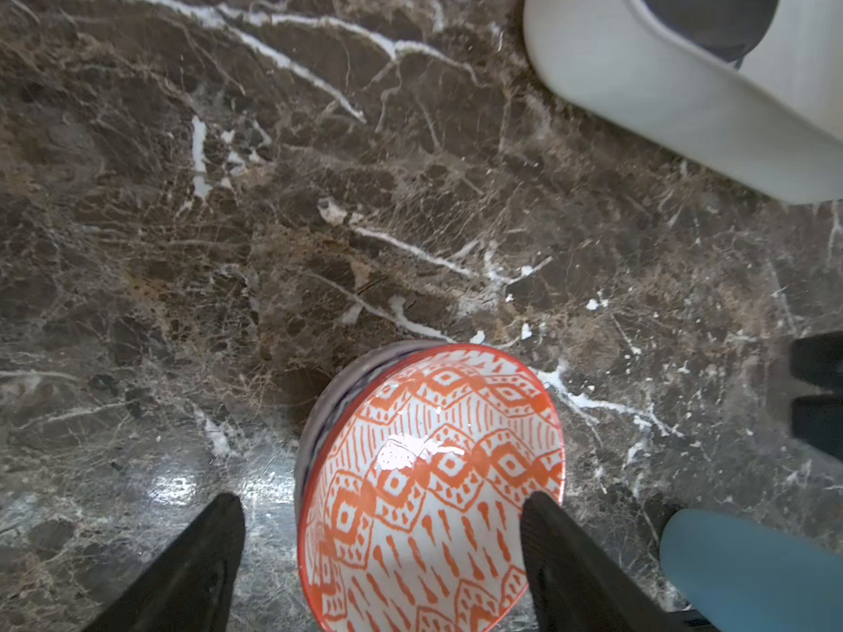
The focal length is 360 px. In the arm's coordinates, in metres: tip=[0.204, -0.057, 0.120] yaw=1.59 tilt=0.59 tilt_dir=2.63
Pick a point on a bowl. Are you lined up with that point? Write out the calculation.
Bowl: pixel (431, 434)
Where the gripper would land: (309, 415)
Offset right in the picture: about 0.047 m
Offset up in the picture: about 0.000 m
Picture right, in the arm's axes = (cos(yaw), sin(yaw)) = (cos(1.59), sin(1.59)) = (-0.019, 1.000)
Picture up, in the arm's axes = (-sin(yaw), cos(yaw)) = (-1.000, -0.019)
Move = offset right * picture right + offset up * picture up = 0.047 * (-0.019, 1.000) + 0.000 * (-1.000, -0.019) = (-0.001, 0.047) m
Target = tip + move = (0.204, -0.057) + (-0.001, 0.047) = (0.203, -0.010) m
Length of the move = sqrt((-0.001)^2 + 0.047^2) = 0.047 m
Lined up (within 0.02 m)? 0.047 >= 0.02, so no
